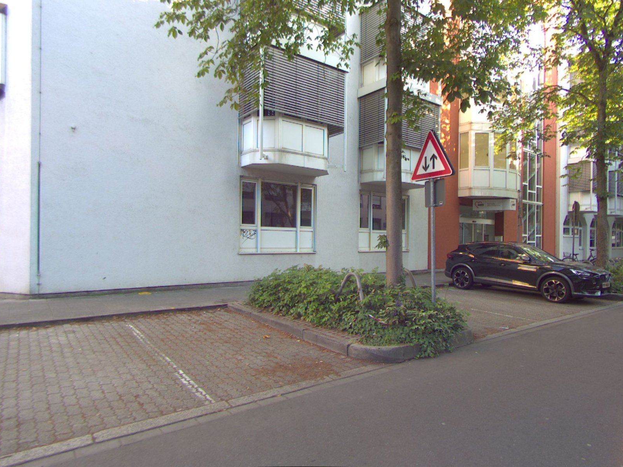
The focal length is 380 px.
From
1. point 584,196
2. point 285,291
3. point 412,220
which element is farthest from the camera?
point 584,196

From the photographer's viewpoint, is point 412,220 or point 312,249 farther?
point 412,220

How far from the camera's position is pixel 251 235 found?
11.2 meters

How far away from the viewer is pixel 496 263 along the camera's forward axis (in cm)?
1153

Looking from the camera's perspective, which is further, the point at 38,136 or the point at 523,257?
the point at 523,257

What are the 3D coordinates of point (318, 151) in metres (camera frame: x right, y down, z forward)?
(0.21, -2.27, 11.10)

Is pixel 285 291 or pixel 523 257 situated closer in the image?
pixel 285 291

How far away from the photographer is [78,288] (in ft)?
27.6

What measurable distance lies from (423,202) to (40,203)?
25.3 ft

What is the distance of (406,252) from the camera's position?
15313mm

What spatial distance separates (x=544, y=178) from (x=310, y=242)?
1861 cm

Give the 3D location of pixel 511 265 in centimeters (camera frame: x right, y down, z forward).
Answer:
(574, 87, 1111)

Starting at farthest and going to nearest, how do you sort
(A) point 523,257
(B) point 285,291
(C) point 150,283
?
(A) point 523,257, (C) point 150,283, (B) point 285,291

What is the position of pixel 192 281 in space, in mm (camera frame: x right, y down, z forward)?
(-3137, 1210, 9990)

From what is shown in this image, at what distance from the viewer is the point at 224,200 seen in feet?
34.6

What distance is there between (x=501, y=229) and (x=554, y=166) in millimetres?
7501

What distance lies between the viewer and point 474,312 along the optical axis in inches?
321

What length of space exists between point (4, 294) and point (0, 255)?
806mm

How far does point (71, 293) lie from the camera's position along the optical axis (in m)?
8.32

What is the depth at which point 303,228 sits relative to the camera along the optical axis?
40.5ft

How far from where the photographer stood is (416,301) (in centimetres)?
602

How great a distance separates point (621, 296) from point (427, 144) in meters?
8.95

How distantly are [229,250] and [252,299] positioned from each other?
301 cm
